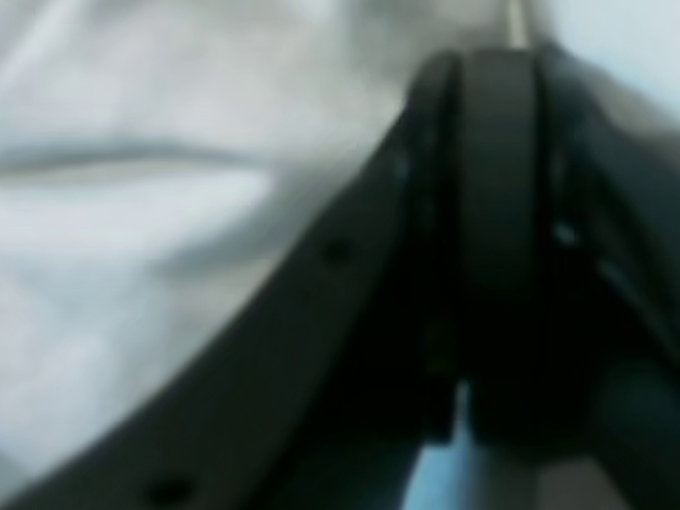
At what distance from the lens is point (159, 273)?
13.9cm

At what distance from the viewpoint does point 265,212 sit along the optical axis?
0.134 m

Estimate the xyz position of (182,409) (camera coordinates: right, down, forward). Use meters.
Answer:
(-0.010, 0.011, 0.070)

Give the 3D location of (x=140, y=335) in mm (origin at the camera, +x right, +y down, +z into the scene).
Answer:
(-26, 11, 141)

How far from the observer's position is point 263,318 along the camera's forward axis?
0.260 feet

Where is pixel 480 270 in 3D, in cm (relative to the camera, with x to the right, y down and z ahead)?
(1.5, 0.2, 9.5)

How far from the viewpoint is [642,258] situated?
80 millimetres

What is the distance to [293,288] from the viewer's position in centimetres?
8.2

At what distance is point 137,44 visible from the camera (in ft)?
0.456

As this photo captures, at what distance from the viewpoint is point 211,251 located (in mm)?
136

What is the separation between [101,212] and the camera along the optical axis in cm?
14.2

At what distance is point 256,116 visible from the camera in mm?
134
